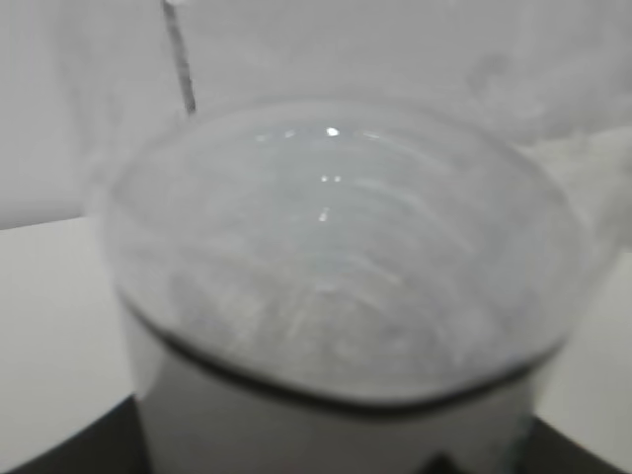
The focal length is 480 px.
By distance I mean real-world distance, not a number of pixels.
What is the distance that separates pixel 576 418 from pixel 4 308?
0.316 m

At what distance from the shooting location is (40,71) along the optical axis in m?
0.331

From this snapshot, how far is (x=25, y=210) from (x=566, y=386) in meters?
0.388

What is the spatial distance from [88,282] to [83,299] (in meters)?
0.017

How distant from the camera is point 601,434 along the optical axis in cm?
20.2

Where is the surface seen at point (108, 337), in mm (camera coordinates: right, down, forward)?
(-116, 65, 272)

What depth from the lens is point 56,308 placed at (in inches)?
11.66

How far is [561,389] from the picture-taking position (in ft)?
0.731

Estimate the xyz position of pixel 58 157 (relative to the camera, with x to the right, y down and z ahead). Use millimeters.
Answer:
(-192, -47, 365)

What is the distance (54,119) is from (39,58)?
0.043 meters

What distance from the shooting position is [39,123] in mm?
350

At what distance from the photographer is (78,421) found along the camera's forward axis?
0.227m

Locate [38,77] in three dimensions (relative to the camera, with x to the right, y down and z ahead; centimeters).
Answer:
(-18.9, -9.7, 33.3)

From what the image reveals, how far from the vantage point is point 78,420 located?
22.8 cm

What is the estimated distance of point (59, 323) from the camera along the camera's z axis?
0.284m

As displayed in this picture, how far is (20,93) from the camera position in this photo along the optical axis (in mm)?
337

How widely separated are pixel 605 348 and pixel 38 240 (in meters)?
0.371

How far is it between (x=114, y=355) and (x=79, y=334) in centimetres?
3.1
